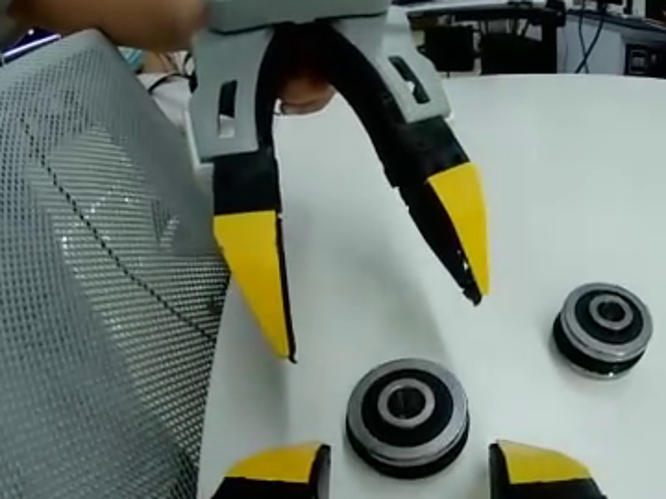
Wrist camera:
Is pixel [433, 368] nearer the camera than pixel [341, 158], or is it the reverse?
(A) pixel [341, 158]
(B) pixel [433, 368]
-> B
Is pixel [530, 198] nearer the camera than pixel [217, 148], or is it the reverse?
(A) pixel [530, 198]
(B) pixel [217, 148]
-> B
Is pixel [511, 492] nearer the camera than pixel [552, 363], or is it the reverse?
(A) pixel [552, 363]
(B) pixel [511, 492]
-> B
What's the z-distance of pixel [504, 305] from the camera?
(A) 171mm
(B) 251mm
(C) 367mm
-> A
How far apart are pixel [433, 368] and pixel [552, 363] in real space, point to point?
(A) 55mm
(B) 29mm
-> A
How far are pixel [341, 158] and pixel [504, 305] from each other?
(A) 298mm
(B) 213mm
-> B
